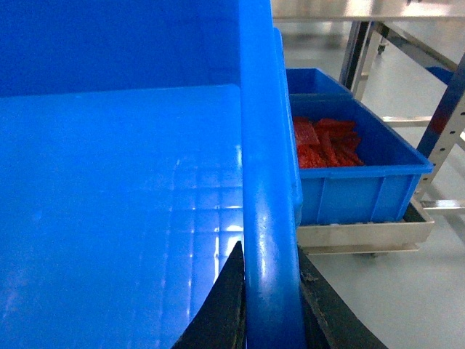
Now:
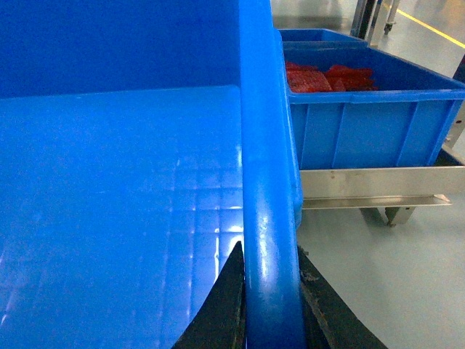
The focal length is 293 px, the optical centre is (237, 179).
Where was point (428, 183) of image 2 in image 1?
[396, 235]
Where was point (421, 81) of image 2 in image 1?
[392, 147]
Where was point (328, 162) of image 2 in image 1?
[312, 218]
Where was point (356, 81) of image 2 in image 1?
[342, 132]
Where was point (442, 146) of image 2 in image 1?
[409, 203]
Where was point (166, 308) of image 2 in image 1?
moved
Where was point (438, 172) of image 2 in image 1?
[404, 227]
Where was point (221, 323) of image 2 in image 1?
on the gripper
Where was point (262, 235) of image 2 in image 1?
moved
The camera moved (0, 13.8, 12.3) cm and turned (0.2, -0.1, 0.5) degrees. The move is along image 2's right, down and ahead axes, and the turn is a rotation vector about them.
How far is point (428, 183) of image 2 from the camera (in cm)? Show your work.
Match in image 1: (396, 235)
Lens distortion: small
Without the rotation = (396, 235) rotated by (-0.2, 0.1, -0.5) degrees = (397, 235)
Disparity in y = 235 − 183 = 52 px
Pixels from centre = 235 − 179 = 56 px
Depth = (focal length × move down − pixels from centre × move ahead) ÷ disparity = (293 × 13.8 − 56 × 12.3) ÷ 52 = (4043.4 − 688.8) ÷ 52 = 3354.6 ÷ 52 = 64.5 cm
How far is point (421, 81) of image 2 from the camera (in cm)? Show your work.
Match in image 1: (392, 147)
Lens distortion: small
Without the rotation = (392, 147) rotated by (-0.2, 0.1, -0.5) degrees = (392, 147)
Disparity in y = 147 − 81 = 66 px
Pixels from centre = 147 − 179 = -32 px
Depth = (focal length × move down − pixels from centre × move ahead) ÷ disparity = (293 × 13.8 − (-32) × 12.3) ÷ 66 = (4043.4 − (-393.6)) ÷ 66 = 4437 ÷ 66 = 67.2 cm
